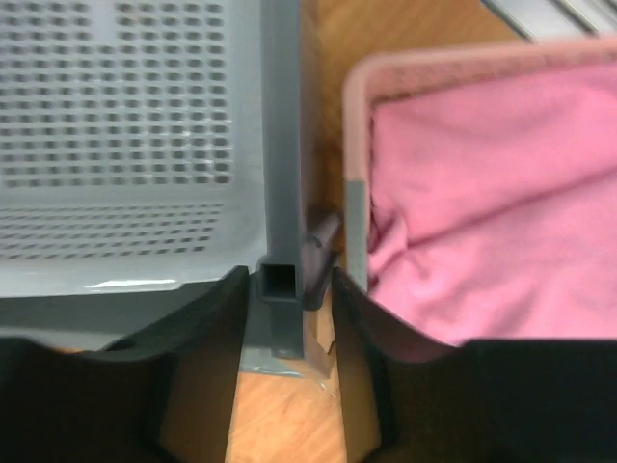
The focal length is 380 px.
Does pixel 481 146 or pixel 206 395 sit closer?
pixel 206 395

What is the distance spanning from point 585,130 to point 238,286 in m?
0.208

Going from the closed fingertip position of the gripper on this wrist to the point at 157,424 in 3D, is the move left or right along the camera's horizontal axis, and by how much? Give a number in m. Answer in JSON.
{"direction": "left", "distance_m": 0.018}

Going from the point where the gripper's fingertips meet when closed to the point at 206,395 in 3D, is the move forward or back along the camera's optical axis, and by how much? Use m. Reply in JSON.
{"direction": "back", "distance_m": 0.064}

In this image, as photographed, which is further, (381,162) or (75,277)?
(381,162)

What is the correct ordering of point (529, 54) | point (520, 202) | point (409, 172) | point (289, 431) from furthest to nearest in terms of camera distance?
1. point (289, 431)
2. point (409, 172)
3. point (520, 202)
4. point (529, 54)

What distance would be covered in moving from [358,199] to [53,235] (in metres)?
0.190

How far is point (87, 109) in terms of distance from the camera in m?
0.278

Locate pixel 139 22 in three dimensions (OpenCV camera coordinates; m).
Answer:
(-0.122, -0.151, 0.271)

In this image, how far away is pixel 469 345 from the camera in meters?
0.034

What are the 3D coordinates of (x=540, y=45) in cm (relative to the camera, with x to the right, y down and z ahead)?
(11.8, -9.2, 18.7)

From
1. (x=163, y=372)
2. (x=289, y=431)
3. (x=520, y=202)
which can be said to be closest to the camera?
(x=163, y=372)

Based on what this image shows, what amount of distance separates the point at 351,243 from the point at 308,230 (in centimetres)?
8.1

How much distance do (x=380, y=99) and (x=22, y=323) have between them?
0.291 m

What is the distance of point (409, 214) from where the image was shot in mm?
235

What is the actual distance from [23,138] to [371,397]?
32.7cm

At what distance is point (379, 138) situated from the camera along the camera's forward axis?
0.241 meters

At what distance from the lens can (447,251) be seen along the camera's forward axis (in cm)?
22.1

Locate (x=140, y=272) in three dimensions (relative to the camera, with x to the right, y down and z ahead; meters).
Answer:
(-0.087, 0.023, 0.197)

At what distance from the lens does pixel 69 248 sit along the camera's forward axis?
8.48 inches

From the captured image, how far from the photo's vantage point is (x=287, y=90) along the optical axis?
0.122 metres

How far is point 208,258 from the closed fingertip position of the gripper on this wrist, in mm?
67

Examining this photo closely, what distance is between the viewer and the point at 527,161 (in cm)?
21.3

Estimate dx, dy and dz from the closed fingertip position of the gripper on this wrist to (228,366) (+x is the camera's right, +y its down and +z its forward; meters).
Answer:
(-0.016, 0.020, -0.042)

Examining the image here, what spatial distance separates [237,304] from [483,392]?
0.325 feet

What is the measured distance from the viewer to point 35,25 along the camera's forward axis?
0.269 m

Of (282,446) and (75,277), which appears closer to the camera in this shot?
(75,277)
